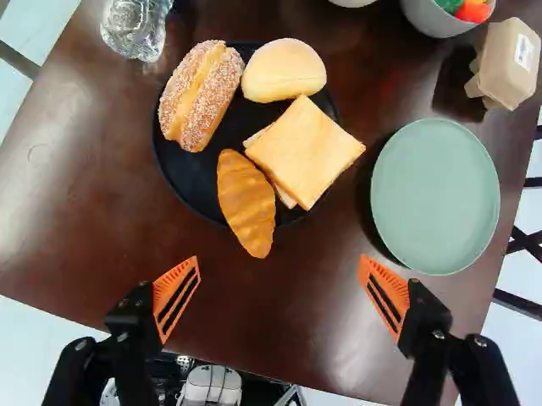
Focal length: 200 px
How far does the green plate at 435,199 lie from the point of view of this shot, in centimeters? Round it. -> 33
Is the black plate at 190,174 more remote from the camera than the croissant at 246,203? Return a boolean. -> True
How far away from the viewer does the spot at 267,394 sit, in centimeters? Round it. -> 68
